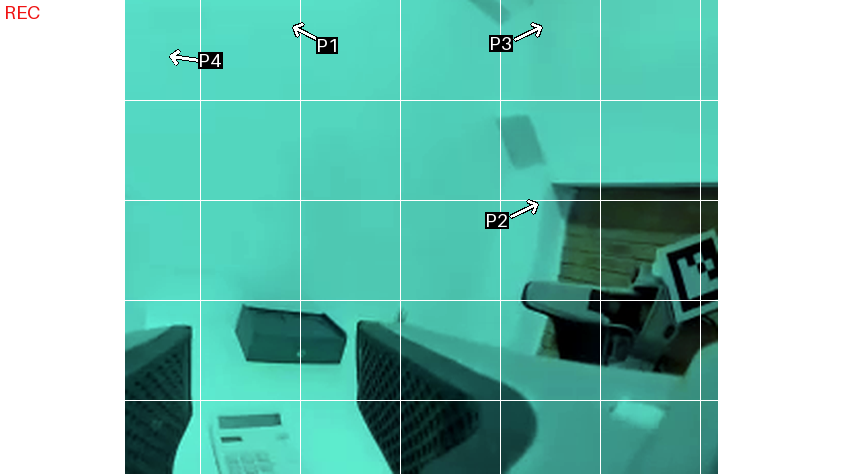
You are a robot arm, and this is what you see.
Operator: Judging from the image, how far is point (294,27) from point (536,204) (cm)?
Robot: About 115.5cm.
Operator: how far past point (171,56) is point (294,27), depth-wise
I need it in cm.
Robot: About 21.2cm.
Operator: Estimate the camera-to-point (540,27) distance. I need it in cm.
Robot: About 143.3cm.
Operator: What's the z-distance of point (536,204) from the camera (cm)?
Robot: About 138.7cm.
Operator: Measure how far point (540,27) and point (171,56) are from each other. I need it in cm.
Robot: About 166.0cm.
